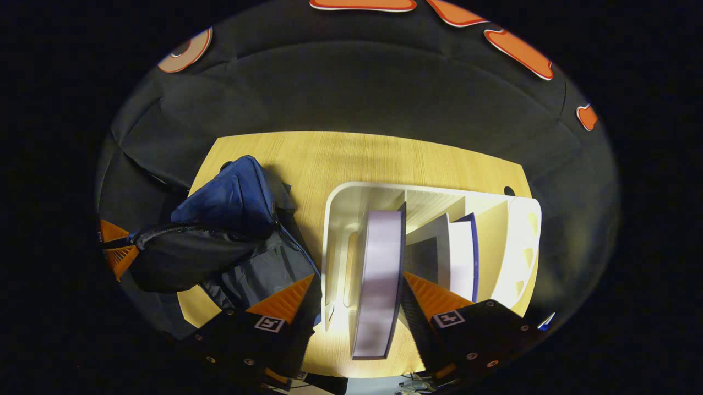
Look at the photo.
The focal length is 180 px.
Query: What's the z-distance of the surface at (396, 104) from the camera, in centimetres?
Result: 30.9 cm
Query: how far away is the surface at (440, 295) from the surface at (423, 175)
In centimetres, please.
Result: 35.0 cm
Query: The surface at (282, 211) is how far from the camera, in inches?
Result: 12.6 in
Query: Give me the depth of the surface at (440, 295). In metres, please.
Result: 0.091 m
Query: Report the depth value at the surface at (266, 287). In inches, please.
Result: 10.6 in
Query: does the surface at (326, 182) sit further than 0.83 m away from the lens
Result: Nope
